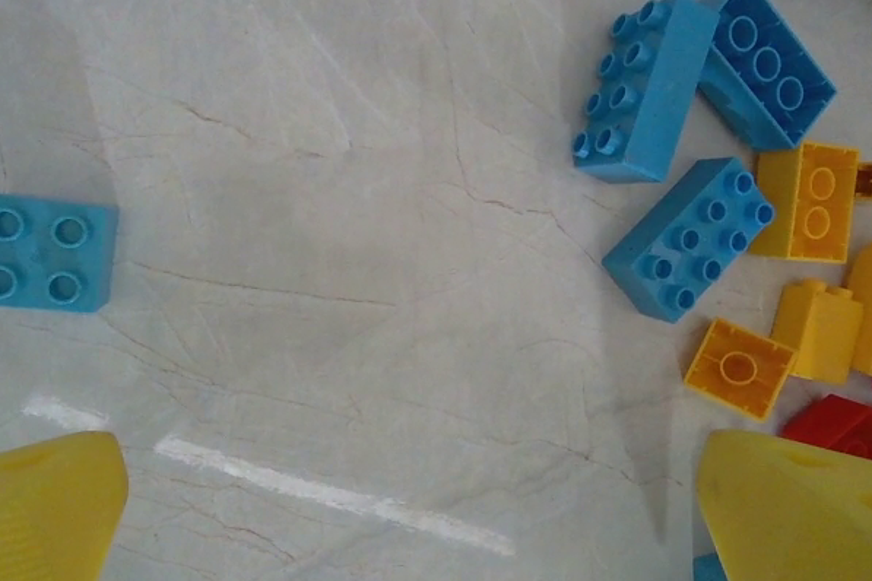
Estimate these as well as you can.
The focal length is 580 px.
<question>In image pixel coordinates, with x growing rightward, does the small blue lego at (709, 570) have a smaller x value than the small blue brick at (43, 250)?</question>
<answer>no</answer>
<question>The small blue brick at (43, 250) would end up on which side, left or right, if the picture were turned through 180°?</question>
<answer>right</answer>
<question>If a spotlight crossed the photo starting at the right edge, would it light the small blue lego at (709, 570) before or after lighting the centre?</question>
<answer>before</answer>
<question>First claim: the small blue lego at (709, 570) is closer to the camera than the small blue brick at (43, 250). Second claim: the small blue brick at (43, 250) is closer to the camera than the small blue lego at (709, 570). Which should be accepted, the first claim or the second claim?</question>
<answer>the second claim</answer>
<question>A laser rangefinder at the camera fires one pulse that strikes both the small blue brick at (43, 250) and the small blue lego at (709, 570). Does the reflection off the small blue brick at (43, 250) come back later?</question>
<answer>no</answer>
